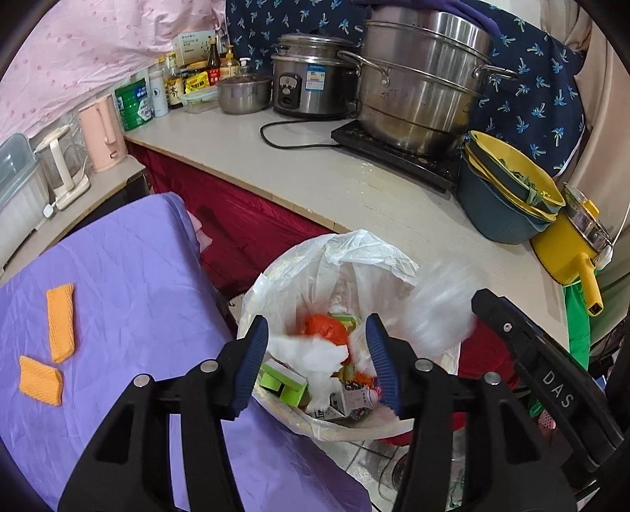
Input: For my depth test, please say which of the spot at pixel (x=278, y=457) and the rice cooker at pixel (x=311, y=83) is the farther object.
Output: The rice cooker at pixel (x=311, y=83).
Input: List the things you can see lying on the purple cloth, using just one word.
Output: Sponges
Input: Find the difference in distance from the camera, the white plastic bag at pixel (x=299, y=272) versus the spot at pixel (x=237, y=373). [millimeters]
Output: 238 millimeters.
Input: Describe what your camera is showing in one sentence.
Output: A black two-fingered gripper is above a bin lined with a white plastic bag and holding rubbish, next to a kitchen counter with pots and a cooker and a table covered in purple cloth.
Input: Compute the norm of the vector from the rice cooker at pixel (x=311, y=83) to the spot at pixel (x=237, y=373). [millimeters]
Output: 669 millimeters.
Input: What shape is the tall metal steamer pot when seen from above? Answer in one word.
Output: Round
